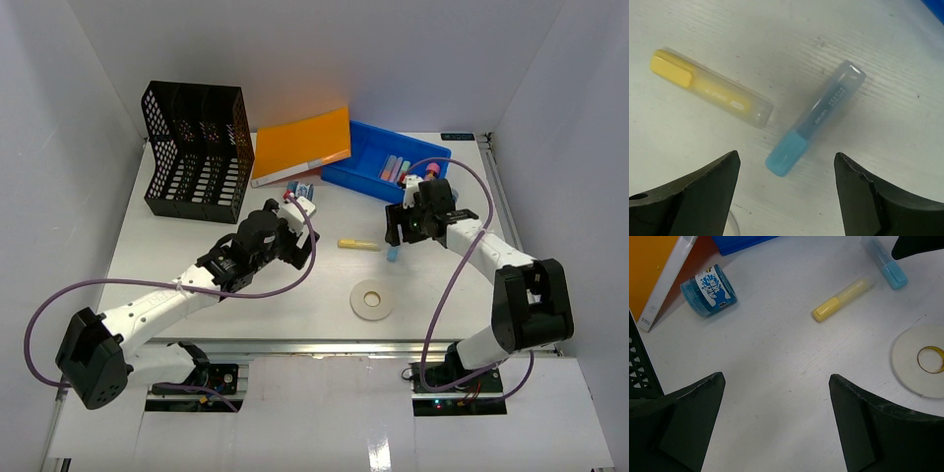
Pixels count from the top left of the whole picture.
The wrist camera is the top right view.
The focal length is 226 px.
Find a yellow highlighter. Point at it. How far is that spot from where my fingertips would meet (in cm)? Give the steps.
Where the fingertips would meet: pixel (786, 157), depth ≈ 14.9 cm
Yellow highlighter: pixel (709, 87), depth ≈ 19.8 cm
Forward = object depth − fingertip depth = 19.8 − 14.9 = 4.9 cm
Right of the fingertips ≈ -7.0 cm
Down from the fingertips ≈ -5.7 cm
Straight-line distance = √(forward² + right² + down²) = √(4.9² + (-7.0)² + (-5.7)²) = 10.3 cm
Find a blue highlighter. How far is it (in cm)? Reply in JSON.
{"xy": [815, 118], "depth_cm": 19.0}
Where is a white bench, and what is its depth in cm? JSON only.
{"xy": [910, 146], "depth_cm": 19.6}
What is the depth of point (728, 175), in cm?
12.9
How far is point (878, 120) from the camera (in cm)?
19.5
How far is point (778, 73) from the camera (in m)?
0.199
